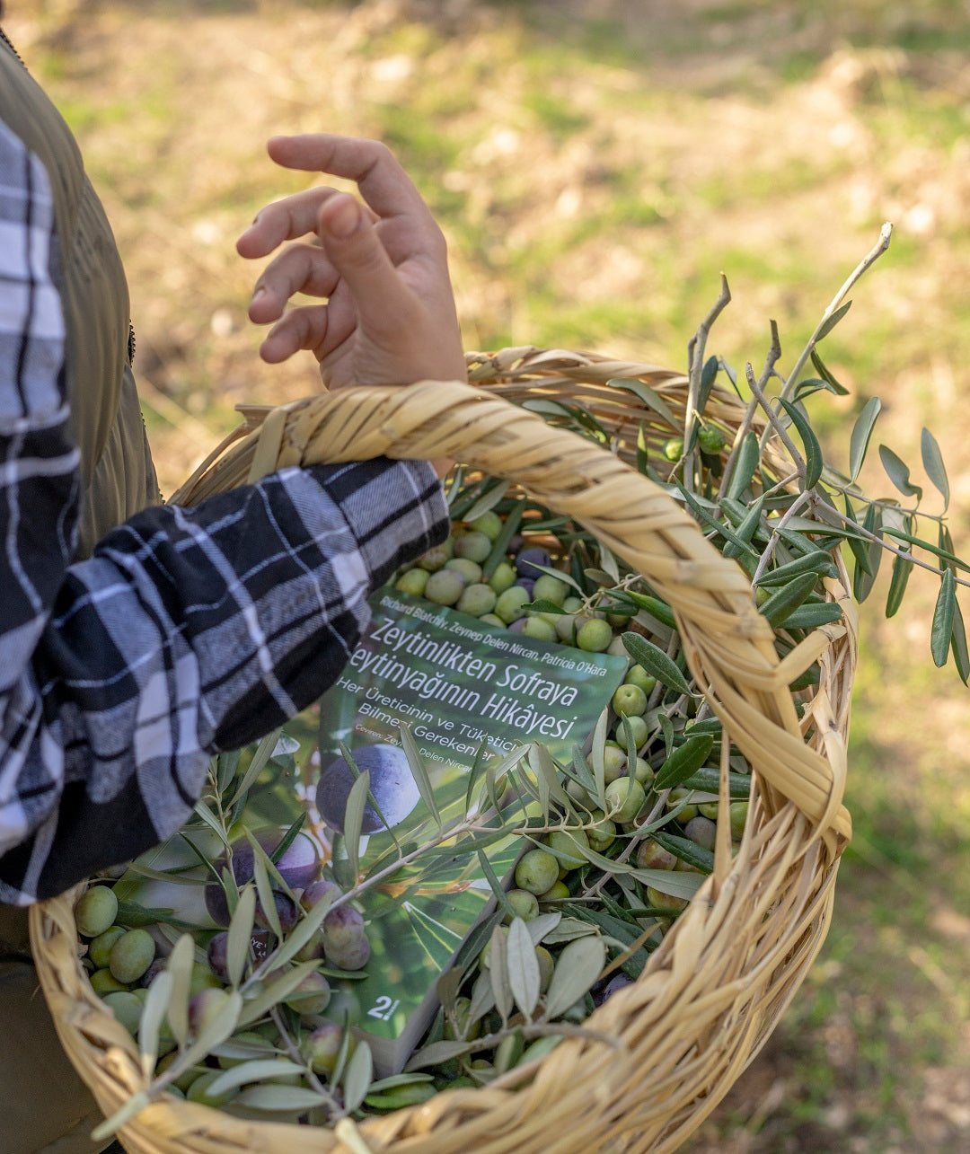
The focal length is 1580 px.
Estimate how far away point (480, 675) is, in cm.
88.7
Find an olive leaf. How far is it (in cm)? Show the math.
Location: (180, 986)
Edge pixels: (179, 1048), (182, 934)
Size in the image = sqrt((182 - 179)**2 + (1048 - 934)**2) = 114 px
Physical size ~ 4.9 cm
Distance from the camera = focal length * physical size / size in the image = 1580 * 4.9 / 114 = 67.9 cm
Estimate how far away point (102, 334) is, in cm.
77.0
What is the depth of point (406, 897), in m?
0.785
